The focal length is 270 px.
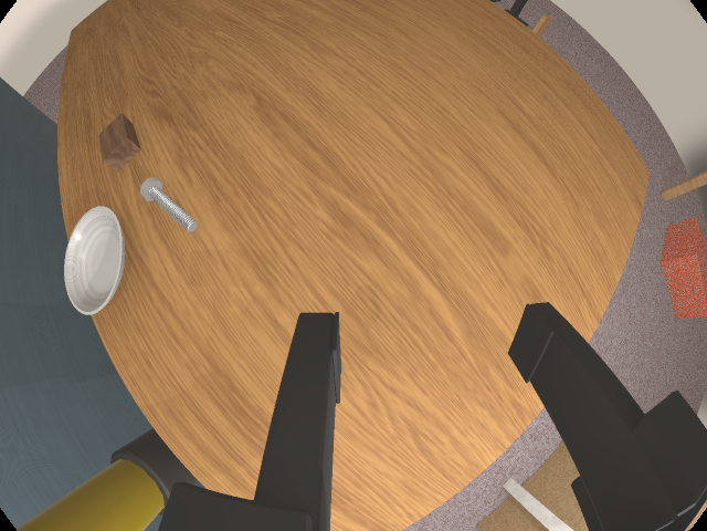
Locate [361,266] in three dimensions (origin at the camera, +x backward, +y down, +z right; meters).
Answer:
(-0.215, 0.000, 0.007)

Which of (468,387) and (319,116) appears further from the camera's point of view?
(319,116)

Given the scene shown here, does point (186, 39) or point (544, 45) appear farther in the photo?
point (544, 45)

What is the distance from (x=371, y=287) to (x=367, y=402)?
0.314 ft

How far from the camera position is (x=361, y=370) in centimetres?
20.3

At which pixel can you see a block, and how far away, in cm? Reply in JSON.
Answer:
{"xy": [118, 143], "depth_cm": 18.9}

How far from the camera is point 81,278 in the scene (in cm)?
18.3

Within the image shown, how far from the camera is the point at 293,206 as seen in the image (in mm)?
219

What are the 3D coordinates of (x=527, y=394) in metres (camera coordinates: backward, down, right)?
(-0.206, 0.129, 0.175)

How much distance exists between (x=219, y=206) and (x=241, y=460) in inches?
9.21

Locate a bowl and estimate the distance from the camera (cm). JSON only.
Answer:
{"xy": [94, 260], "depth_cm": 19.4}

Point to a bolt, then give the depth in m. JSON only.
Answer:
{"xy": [179, 215], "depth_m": 0.195}

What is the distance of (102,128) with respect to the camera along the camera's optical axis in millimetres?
222

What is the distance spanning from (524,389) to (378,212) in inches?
8.84

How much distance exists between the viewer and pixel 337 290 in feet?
0.69

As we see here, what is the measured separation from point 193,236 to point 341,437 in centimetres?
21.8

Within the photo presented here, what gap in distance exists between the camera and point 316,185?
8.79 inches

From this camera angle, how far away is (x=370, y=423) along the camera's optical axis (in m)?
0.20

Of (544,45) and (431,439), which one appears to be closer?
(431,439)

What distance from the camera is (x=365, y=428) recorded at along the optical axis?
195 mm
